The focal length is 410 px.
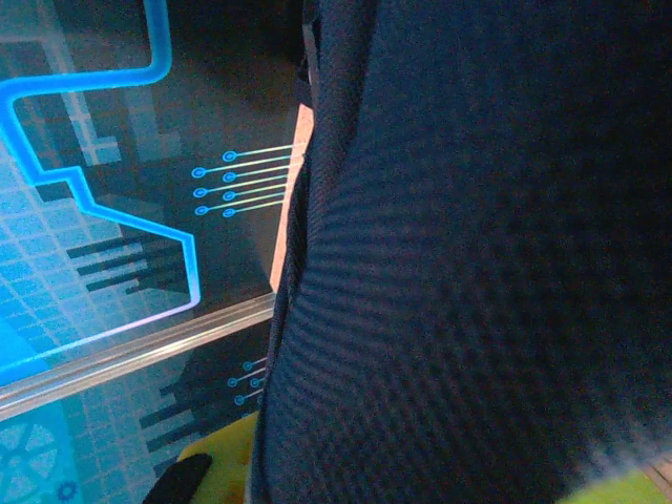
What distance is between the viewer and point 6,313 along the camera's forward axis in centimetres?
54.2

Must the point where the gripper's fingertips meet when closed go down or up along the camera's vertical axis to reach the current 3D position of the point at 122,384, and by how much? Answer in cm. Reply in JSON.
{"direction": "down", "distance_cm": 20.1}

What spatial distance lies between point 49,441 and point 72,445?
0.037 metres

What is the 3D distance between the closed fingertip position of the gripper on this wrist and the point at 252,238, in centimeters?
60.4

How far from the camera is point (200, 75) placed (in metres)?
0.401

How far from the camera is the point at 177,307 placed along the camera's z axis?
742 mm

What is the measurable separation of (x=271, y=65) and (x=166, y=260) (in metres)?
0.337

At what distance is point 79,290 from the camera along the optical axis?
57.6 cm

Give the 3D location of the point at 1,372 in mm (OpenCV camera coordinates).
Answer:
(-526, 182, 637)

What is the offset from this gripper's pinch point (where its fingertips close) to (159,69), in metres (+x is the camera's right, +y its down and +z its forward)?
(-0.167, -0.208, 0.285)

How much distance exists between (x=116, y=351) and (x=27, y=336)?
16.4cm

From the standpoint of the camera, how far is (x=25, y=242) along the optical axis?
463 millimetres

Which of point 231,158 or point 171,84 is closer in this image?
point 171,84

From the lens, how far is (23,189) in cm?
41.0

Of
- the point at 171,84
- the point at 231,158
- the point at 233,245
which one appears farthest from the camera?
the point at 233,245

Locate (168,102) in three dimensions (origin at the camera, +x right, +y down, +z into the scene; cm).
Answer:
(-16.9, -15.4, 40.9)

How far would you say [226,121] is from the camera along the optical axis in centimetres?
46.1

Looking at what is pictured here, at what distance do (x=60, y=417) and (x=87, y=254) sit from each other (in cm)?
36.1

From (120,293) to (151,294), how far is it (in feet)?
0.172

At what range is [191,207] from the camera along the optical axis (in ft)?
1.798

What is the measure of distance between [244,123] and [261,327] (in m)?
0.506

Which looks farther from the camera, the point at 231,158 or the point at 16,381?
the point at 16,381

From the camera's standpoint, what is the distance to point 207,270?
691 mm

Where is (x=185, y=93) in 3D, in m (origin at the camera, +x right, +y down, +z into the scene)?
(-0.153, -0.163, 0.410)

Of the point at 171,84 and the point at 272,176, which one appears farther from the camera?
the point at 272,176

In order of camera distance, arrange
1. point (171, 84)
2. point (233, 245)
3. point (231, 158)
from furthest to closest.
1. point (233, 245)
2. point (231, 158)
3. point (171, 84)

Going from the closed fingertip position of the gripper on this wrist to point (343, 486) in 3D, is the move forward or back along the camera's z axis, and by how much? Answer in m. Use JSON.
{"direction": "back", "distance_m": 0.036}
